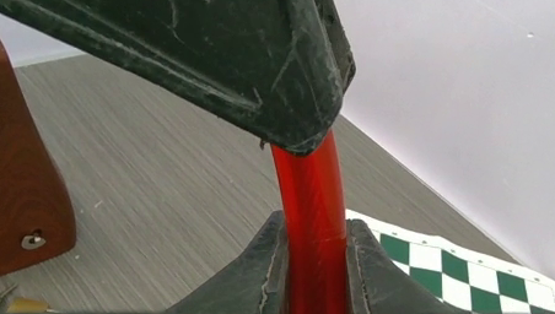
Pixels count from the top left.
From the lens, the point at (80, 77) is about 69.5 centimetres away.
The point at (179, 168) is at a depth of 61.5 centimetres.
The camera sees the point at (251, 286) at a depth of 9.2 centimetres.
In camera coordinates, the point at (97, 227) has a depth of 52.8 centimetres.
distance from the point at (80, 77) to the point at (251, 286) is roughly 66.0 centimetres
